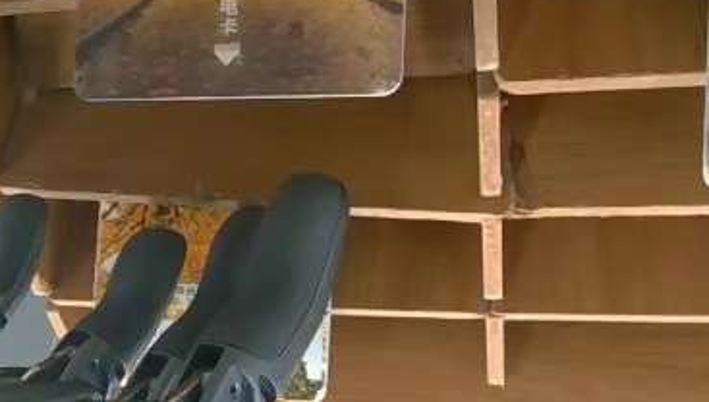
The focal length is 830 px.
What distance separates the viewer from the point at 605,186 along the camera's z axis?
0.531 feet

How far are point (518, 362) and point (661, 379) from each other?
0.094ft

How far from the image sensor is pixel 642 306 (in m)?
0.173

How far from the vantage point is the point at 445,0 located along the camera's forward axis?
16.7 centimetres

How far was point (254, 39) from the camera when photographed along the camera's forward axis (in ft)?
0.443

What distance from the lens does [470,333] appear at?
200mm

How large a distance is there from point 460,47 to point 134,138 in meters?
0.069

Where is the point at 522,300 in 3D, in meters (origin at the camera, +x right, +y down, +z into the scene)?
(0.032, 0.020, 0.175)

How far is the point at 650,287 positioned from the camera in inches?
6.88

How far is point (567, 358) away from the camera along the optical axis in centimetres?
19.6

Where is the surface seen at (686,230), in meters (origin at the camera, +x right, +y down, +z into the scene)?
(0.063, 0.006, 0.179)

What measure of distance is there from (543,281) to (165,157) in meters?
0.081

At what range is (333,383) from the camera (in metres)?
0.198

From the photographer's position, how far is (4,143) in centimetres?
17.6

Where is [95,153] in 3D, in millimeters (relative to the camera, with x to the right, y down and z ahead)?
(-56, -10, 175)
